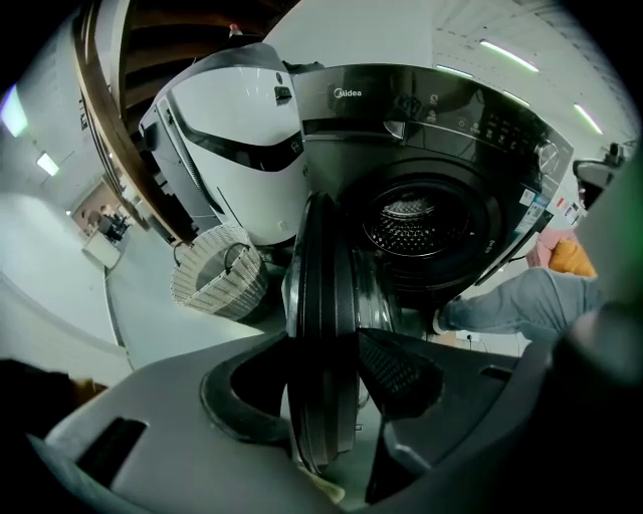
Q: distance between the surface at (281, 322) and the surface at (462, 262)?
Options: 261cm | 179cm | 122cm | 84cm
84cm
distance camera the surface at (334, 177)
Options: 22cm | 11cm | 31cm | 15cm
31cm
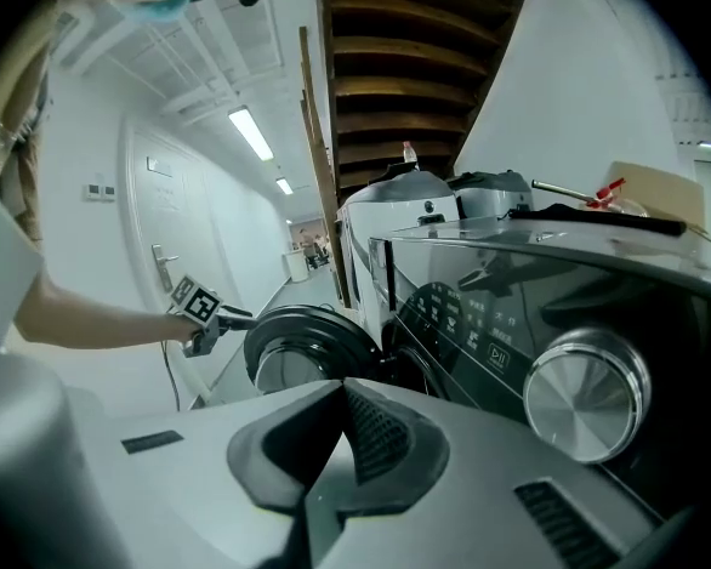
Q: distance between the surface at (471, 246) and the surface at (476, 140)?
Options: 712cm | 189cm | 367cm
189cm
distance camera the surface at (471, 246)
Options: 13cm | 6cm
13cm
